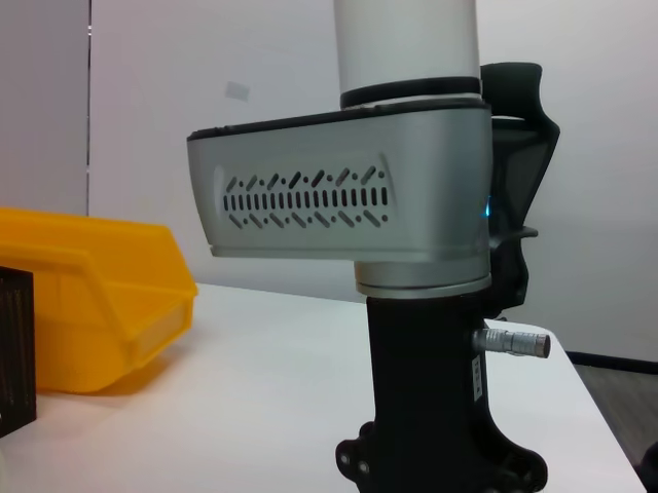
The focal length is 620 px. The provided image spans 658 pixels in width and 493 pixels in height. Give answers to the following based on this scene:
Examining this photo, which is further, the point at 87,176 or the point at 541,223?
the point at 541,223

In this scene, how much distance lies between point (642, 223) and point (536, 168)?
0.674 m

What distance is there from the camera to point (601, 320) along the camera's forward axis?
2.659 meters

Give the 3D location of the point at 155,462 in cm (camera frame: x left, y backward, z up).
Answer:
(10.8, -41.1, -13.9)

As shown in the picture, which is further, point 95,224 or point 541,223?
point 541,223

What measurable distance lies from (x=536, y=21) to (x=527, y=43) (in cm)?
8.5

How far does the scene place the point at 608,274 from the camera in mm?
2604

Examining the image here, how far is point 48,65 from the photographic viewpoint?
749mm

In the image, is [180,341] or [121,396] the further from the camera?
[180,341]

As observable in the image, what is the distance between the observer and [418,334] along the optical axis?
0.239 m

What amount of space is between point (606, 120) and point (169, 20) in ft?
6.939

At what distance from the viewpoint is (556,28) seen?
95.00 inches

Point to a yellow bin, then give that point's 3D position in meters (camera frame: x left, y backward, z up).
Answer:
(87, 299), at (0.172, -0.465, -0.037)

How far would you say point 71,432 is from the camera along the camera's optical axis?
440 millimetres

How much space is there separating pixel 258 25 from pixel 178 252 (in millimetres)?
364

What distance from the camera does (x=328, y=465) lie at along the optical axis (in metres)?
0.422

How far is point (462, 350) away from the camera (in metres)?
0.241

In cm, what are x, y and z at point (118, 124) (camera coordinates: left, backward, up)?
(27.0, -84.0, 16.7)
